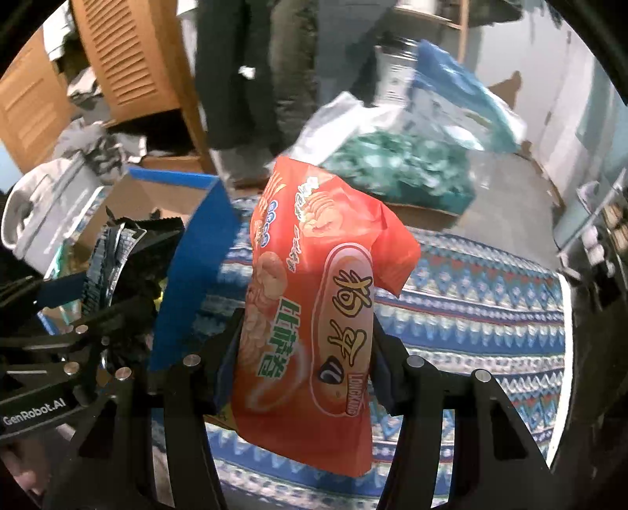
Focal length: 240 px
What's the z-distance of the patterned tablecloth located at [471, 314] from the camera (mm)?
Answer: approx. 285 millimeters
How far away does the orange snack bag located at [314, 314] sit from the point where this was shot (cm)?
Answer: approx. 8.9 centimeters
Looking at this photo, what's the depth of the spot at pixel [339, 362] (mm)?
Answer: approx. 84 millimeters
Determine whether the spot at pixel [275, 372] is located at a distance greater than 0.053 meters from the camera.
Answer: yes
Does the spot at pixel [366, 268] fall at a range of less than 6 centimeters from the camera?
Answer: no
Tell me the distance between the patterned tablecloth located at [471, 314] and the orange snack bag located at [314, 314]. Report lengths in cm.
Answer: approx. 31.8 centimeters
